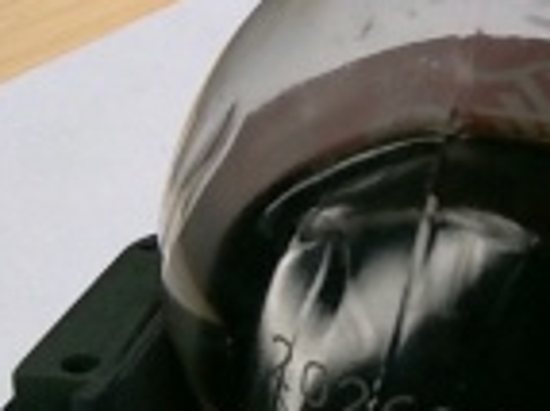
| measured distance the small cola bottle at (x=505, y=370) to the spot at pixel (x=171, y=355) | 3.8 centimetres. |
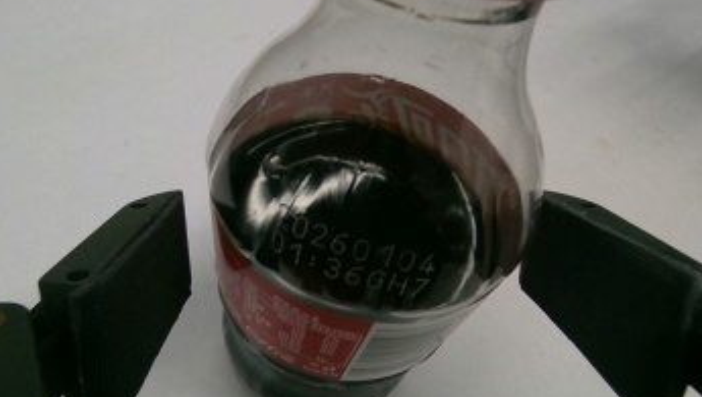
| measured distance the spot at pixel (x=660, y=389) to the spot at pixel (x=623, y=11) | 39.6 centimetres. |
